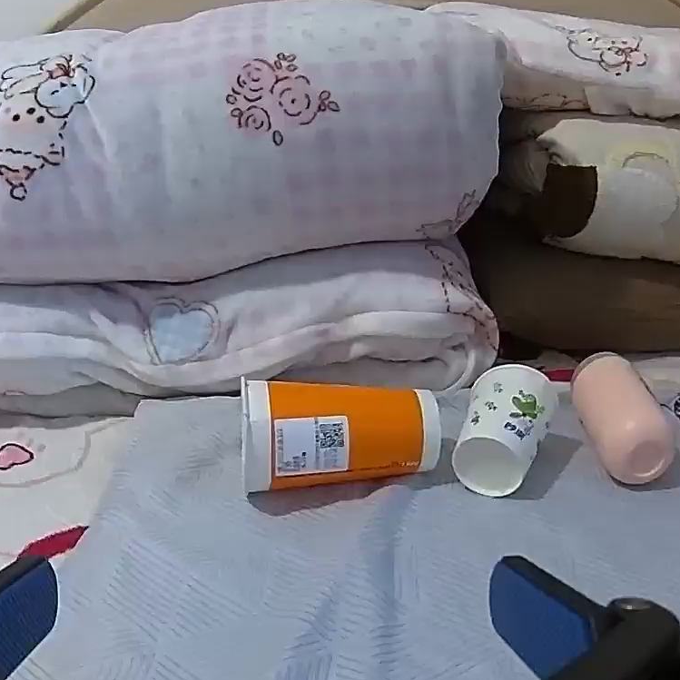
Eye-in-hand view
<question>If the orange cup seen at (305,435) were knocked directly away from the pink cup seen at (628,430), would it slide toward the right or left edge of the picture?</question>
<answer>left</answer>
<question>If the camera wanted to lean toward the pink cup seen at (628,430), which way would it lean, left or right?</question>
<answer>right</answer>
